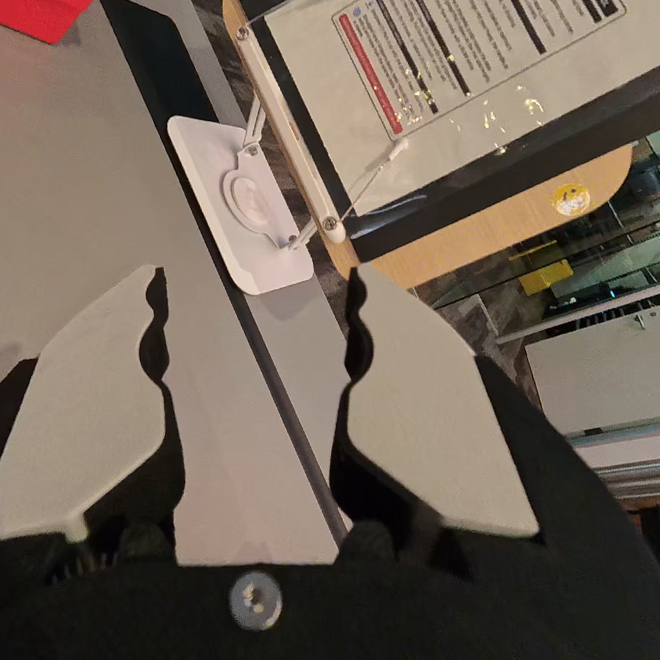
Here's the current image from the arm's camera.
Q1. 10 cm — is the point at (149,445) closer than that to the camera?
A1. yes

Q2. does the point at (359,590) sit closer to the lens than the point at (451,23) does
A2. yes

Q3. So how far is the point at (38,33) from the point at (536,472)?
A3. about 48.9 cm

Q4. the depth at the point at (38,33)?
A4. about 33.9 cm

Q5. distance from camera to the point at (410,462)?
A5. about 7.5 cm

Q6. Could you tell me how far apart the point at (451,23) and the point at (359,590) really are?
A6. about 42.0 cm

Q7. Checking: how far is the point at (536,472) from my camera right now?
A7. about 7.7 cm

Q8. Estimate depth: the point at (643,454).
A8. about 375.6 cm

